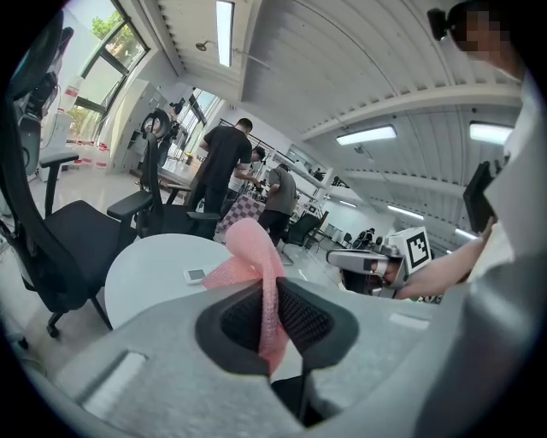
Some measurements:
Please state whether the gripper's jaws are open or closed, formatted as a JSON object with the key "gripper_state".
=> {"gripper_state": "closed"}
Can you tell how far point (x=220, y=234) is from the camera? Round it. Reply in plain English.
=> Relative to the camera, point (x=220, y=234) sits at a depth of 201cm.
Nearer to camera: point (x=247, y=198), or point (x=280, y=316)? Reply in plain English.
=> Of point (x=280, y=316) and point (x=247, y=198), the one nearer the lens is point (x=280, y=316).
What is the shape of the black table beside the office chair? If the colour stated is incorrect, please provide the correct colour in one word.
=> White
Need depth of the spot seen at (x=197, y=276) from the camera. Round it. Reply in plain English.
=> Looking through the camera, the spot seen at (x=197, y=276) is about 34cm away.
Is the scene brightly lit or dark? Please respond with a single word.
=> Bright
